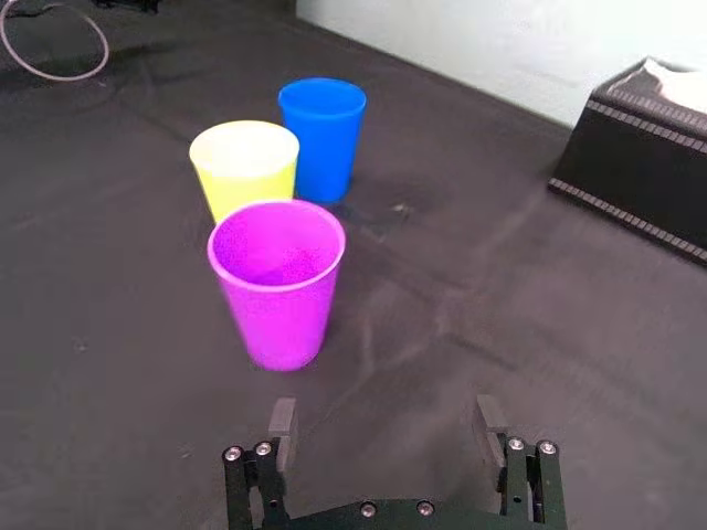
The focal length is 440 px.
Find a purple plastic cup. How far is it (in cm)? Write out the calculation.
Location: (276, 251)
Endpoints: (250, 356), (287, 201)
Size in the image = √((287 − 250)² + (356 − 201)²) = 159 px
Physical size ≈ 9.1 cm
Depth = focal length × physical size / size in the image = 440 × 9.1 / 159 = 25.2 cm
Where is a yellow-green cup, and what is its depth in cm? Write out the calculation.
Location: (244, 160)
Endpoints: (200, 179), (298, 147)
Size in the image = √((298 − 200)² + (179 − 147)²) = 103 px
Physical size ≈ 6.2 cm
Depth = focal length × physical size / size in the image = 440 × 6.2 / 103 = 26.5 cm
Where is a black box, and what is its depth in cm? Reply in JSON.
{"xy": [632, 165], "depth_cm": 34.5}
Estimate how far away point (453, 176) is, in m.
0.412
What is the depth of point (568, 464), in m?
0.229
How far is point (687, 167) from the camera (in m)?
0.319
